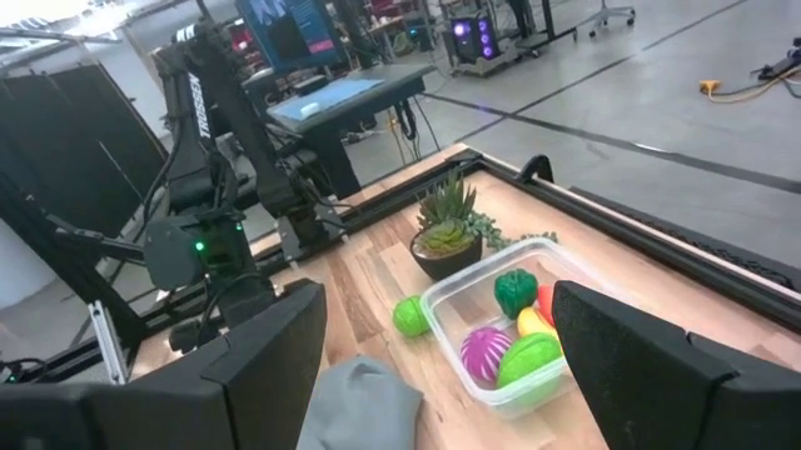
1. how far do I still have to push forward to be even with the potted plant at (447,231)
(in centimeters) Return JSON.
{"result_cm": 40.7}
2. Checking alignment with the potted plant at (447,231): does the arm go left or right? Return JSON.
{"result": "right"}
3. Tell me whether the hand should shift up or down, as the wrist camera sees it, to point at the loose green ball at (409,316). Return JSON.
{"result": "down"}
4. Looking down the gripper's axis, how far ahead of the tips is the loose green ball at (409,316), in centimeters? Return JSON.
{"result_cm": 32.9}
